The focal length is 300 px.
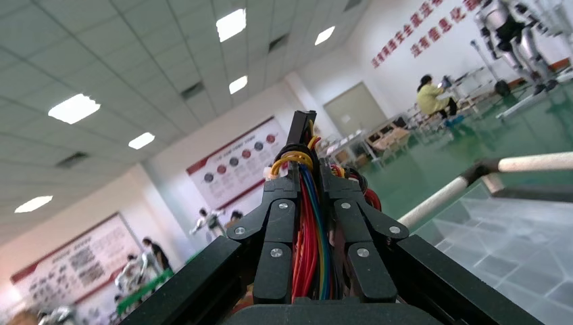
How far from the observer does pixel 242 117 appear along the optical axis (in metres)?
5.406

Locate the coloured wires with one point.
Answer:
(310, 237)
